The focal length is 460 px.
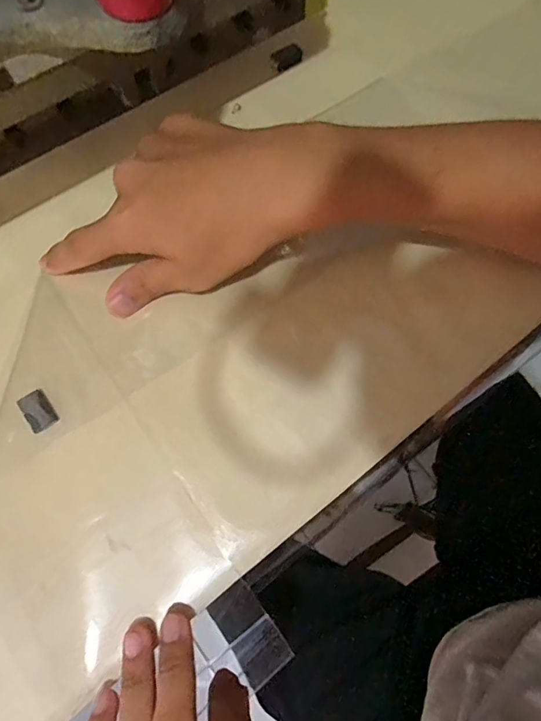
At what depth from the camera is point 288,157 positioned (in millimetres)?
224

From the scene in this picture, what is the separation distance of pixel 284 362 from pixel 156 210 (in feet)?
0.352

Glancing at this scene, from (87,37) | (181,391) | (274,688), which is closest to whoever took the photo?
(87,37)

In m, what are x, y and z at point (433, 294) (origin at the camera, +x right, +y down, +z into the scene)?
(0.105, -0.042, 0.295)

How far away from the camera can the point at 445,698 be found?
0.399 meters

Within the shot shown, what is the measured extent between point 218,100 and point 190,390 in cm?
22.4

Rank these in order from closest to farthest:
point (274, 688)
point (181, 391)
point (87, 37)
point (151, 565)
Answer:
point (87, 37) < point (151, 565) < point (181, 391) < point (274, 688)

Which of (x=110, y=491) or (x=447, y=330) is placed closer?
(x=110, y=491)

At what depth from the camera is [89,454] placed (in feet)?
0.847

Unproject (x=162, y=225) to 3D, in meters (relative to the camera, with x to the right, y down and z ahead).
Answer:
(-0.054, -0.068, 0.237)

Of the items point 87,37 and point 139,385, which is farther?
point 139,385

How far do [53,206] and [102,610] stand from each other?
247mm

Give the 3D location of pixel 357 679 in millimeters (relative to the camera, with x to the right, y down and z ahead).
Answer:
(93, 340, 482)

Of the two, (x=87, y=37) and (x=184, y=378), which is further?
(x=184, y=378)

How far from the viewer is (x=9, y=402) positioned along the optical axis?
27.1 cm

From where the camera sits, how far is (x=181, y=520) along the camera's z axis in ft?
0.820

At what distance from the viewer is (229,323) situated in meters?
0.284

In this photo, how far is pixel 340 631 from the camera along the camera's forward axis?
51.4cm

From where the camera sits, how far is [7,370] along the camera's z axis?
279 mm

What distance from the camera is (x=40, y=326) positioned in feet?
0.945

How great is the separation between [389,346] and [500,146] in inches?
4.79

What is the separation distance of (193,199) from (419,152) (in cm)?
11.3

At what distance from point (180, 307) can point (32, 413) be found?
10.3 centimetres
